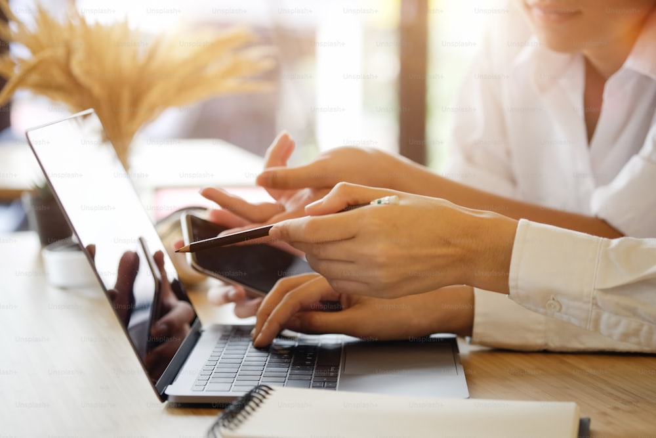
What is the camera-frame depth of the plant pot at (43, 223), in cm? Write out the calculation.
Opposite edges: (28, 192), (53, 242)
True span parallel to the image plane ≈ 11.7 cm
Span in the image = √((53 - 28)² + (242 - 192)²) = 56 px
Focal length ≈ 630 px
Distance from the camera = focal length × true span / span in the image = 630 × 11.7 / 56 = 131.6 cm
